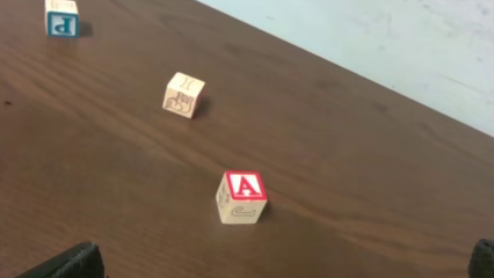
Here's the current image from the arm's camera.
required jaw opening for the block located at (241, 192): 1.7 inches
